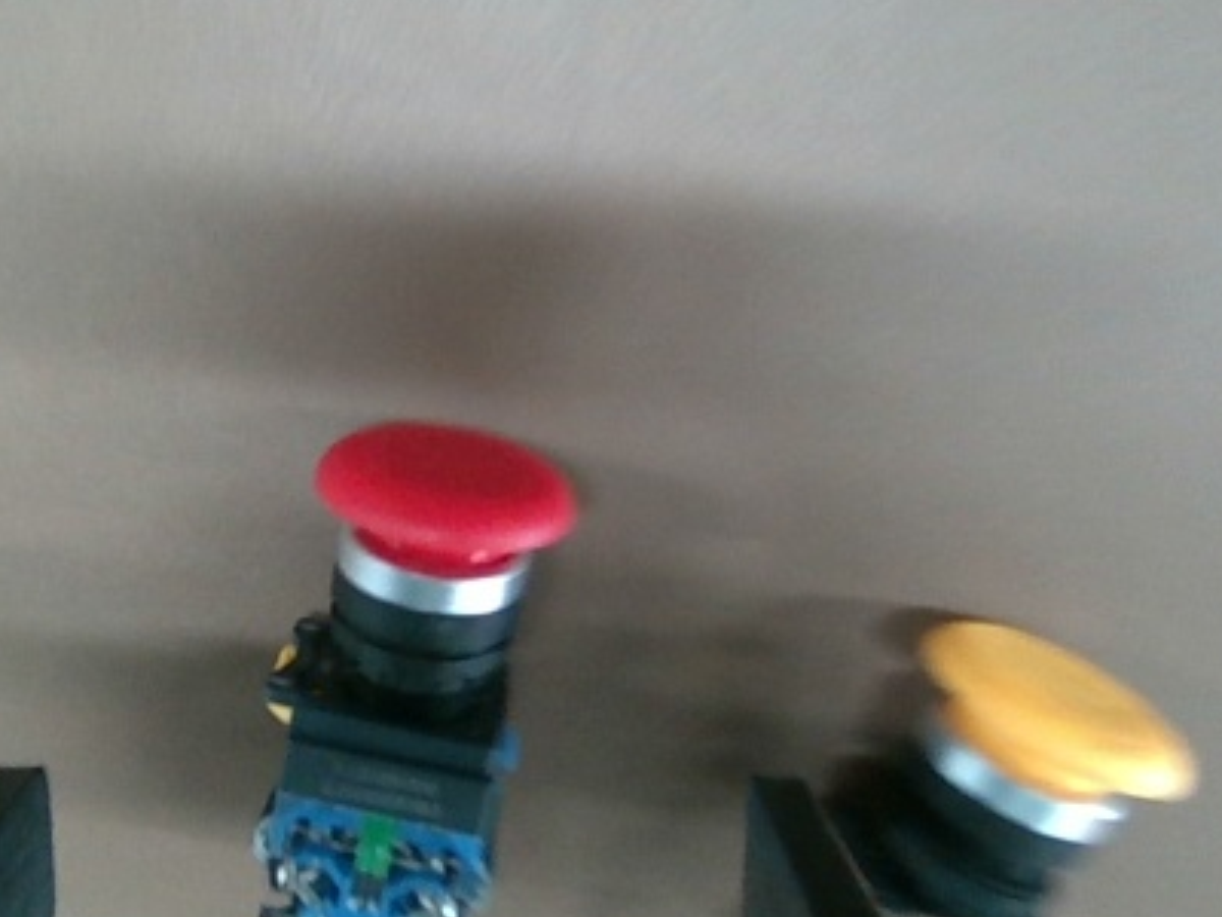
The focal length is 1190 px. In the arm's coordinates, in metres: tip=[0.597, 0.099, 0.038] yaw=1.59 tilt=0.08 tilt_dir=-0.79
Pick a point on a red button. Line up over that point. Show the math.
Red button: pixel (423, 692)
Going straight down, the gripper lands at: (421, 748)
Gap right in the image ~ 0.001 m
Gap up in the image ~ 0.009 m
Image right, in the arm's axes = (cos(yaw), sin(yaw)) = (cos(1.59), sin(1.59)) = (-0.019, 1.000)
Image up, in the arm's axes = (-sin(yaw), cos(yaw)) = (-1.000, -0.019)
Move = gap right * image right + gap up * image up = 0.001 * (-0.019, 1.000) + 0.009 * (-1.000, -0.019) = (-0.009, 0.001) m
Goal = tip + move = (0.597, 0.099) + (-0.009, 0.001) = (0.588, 0.100) m
Length of the move = sqrt((-0.009)**2 + 0.001**2) = 0.009 m
Lined up before the move (within 0.02 m)? 0.009 < 0.02, so yes
